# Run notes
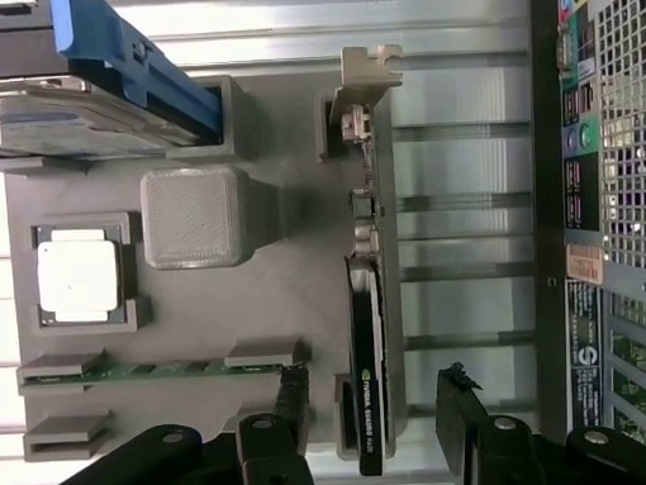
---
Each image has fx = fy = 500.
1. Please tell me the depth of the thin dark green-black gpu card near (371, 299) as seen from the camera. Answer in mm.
203 millimeters
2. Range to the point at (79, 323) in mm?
279 millimeters
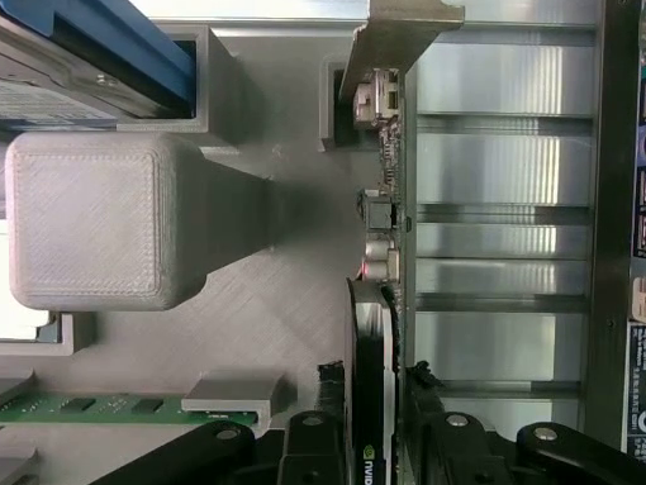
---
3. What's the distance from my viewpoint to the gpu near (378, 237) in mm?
148 millimeters
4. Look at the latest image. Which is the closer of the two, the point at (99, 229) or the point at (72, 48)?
The point at (99, 229)
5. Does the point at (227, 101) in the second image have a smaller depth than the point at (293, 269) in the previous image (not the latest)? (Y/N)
Y
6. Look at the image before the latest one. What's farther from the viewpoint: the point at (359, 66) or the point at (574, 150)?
The point at (574, 150)
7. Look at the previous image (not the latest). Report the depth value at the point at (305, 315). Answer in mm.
284 millimeters
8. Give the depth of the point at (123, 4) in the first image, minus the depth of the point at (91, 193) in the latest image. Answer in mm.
205 millimeters
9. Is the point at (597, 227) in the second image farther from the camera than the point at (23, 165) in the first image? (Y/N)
N
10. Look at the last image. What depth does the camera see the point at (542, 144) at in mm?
214 millimeters
